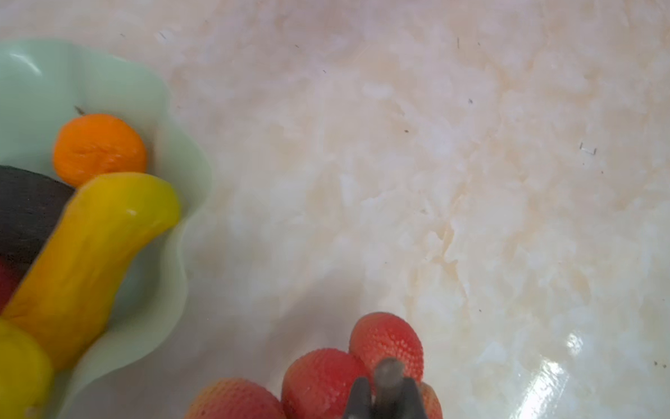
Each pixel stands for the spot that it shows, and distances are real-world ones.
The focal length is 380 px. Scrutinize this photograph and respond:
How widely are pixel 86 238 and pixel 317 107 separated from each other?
17.6 cm

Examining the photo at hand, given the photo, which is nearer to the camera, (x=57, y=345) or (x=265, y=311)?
(x=57, y=345)

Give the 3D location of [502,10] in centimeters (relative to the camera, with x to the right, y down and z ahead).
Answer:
(16.4, -18.1, 33.7)

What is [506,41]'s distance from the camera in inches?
12.82

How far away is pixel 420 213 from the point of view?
280 mm

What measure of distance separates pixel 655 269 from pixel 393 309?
0.660ft

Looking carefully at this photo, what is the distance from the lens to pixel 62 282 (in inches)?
8.37

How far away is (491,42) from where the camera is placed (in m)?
0.326

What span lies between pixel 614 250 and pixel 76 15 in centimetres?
48.1

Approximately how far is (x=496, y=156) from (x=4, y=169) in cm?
33.2

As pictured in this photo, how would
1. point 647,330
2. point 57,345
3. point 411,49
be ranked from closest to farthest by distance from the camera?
1. point 57,345
2. point 647,330
3. point 411,49

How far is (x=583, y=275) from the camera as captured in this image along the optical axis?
26.0 centimetres

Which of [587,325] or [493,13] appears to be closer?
[587,325]

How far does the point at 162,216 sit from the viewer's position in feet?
0.731

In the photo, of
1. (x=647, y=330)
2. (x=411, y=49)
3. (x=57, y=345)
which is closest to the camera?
(x=57, y=345)

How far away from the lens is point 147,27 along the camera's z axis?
1.126 feet

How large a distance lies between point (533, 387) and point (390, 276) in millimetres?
115

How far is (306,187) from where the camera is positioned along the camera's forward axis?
29.1cm

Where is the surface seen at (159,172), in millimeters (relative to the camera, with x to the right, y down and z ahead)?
(-113, -24, 266)

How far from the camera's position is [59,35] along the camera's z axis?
0.344 metres

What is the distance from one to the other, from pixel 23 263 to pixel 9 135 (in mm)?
91

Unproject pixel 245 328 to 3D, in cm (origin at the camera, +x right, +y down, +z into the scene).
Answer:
(-5.6, 7.2, 26.4)
